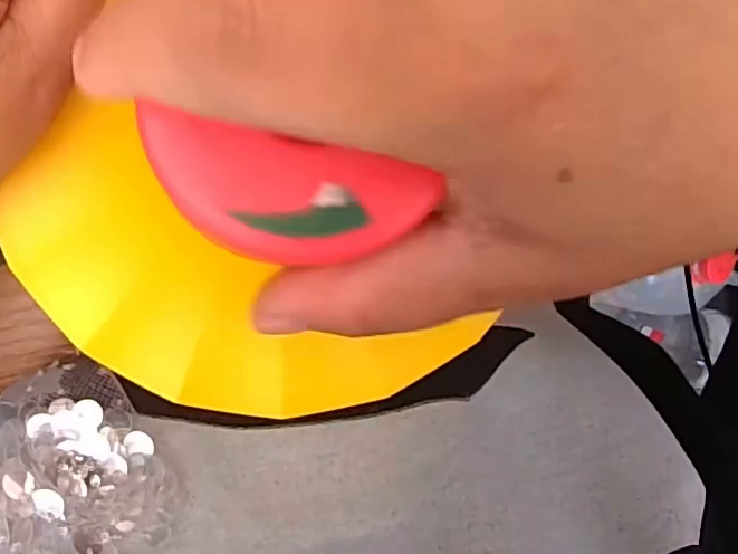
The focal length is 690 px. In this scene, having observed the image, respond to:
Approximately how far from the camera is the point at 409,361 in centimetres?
17.0

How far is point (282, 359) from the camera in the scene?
0.163 m

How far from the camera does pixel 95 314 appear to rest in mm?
153

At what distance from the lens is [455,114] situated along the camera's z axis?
0.307 feet

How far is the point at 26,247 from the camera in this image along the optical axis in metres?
0.148
